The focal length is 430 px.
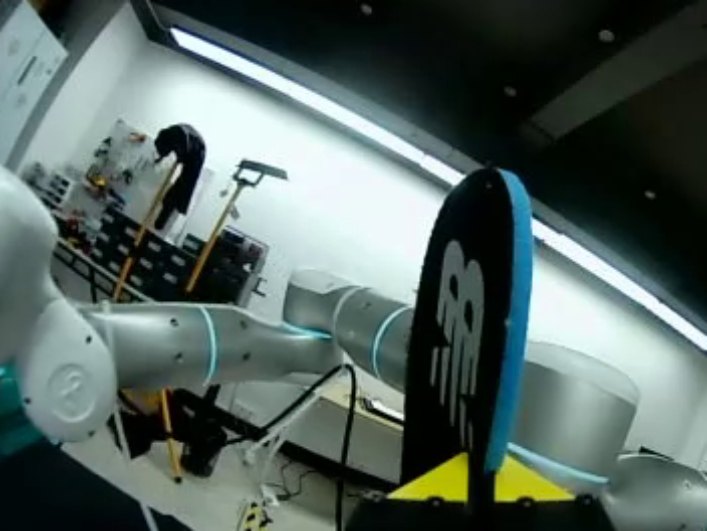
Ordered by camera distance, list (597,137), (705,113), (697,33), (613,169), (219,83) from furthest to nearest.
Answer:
1. (219,83)
2. (613,169)
3. (597,137)
4. (705,113)
5. (697,33)

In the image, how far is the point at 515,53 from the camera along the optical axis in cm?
247.3

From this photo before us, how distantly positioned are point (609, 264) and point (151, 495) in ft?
11.538

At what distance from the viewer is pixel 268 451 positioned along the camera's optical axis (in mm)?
2807

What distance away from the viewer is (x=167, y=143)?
247.6 cm

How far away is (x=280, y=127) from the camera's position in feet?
10.673

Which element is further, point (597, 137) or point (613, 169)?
point (613, 169)

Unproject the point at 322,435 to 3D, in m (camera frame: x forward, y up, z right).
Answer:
(3.085, -1.277, -0.290)

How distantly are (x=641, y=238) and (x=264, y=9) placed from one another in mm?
3756

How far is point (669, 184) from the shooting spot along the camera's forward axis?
2528 millimetres

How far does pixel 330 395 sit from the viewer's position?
265.3 cm

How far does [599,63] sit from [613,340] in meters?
2.532

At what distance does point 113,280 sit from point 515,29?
10.367ft

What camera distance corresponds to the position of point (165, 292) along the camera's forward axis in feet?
9.010

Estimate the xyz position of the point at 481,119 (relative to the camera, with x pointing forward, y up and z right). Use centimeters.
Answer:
(304.4, 114.6, 92.7)

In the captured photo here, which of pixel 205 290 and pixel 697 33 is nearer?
pixel 697 33

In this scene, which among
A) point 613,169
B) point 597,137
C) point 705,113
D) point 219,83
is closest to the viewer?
point 705,113

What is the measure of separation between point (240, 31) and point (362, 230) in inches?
76.72

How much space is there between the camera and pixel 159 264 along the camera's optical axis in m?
2.756

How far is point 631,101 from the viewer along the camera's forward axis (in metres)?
2.155

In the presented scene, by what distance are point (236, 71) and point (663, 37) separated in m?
3.126

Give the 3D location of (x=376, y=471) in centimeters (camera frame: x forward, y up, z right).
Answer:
(307.9, -161.0, 11.2)

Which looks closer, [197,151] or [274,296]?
[197,151]
